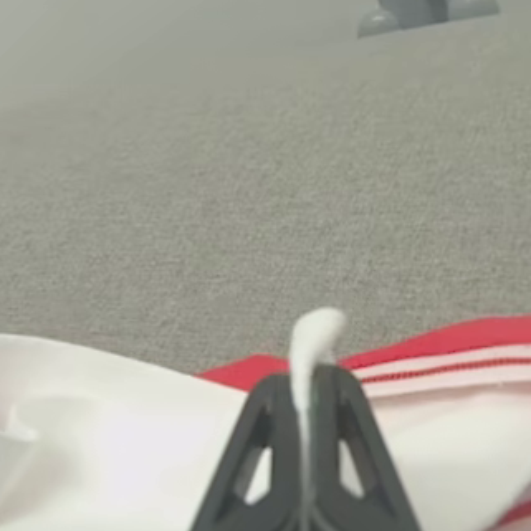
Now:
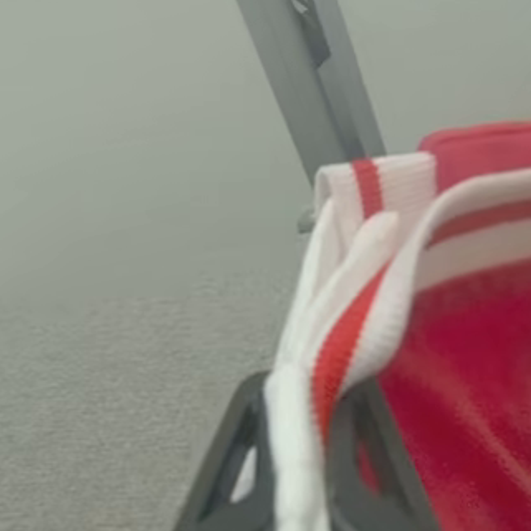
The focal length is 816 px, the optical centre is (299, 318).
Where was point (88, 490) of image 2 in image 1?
[91, 298]
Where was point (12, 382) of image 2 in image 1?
[40, 191]
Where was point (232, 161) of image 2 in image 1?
out of view
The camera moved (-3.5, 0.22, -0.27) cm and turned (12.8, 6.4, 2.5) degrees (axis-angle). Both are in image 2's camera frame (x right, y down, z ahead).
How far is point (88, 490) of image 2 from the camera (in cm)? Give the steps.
Match in image 1: (91, 298)
Lens distortion: small
With the camera's turn undone = (91, 298) rotated by (-12.8, -6.4, -2.5) degrees = (-12, 497)
Shift in x = -12 - 88 = -100 px
Pixels from centre = -12 - 299 = -311 px
Depth = (focal length · move right - pixels from centre · move ahead) / shift = (816 · (-3.5) - (-311) · (-0.27)) / (-100) = (-2856 - 83.97) / (-100) = -2939.97 / (-100) = 29.4 cm
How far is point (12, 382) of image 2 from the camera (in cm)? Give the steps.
Match in image 1: (40, 191)
Lens distortion: small
With the camera's turn undone = (40, 191) rotated by (-12.8, -6.4, -2.5) degrees = (-64, 387)
Shift in x = -64 - 12 = -76 px
Pixels from centre = -64 - 299 = -363 px
Depth = (focal length · move right - pixels from centre · move ahead) / shift = (816 · (-3.5) - (-363) · (-0.27)) / (-76) = (-2856 - 98.01) / (-76) = -2954.01 / (-76) = 38.9 cm
